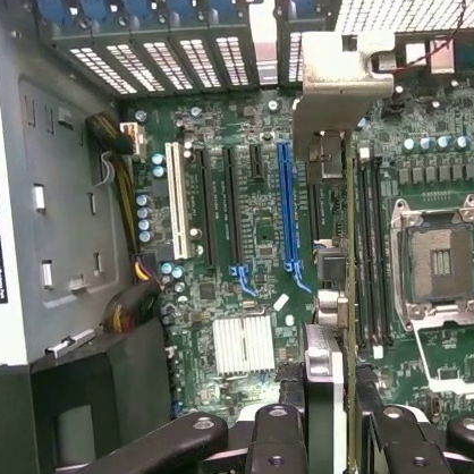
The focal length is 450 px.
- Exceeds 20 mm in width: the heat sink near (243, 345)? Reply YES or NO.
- YES
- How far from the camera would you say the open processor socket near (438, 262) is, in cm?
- 34.6 cm
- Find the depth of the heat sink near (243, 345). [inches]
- 13.4 in
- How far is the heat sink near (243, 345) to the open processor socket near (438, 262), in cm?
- 16.3 cm
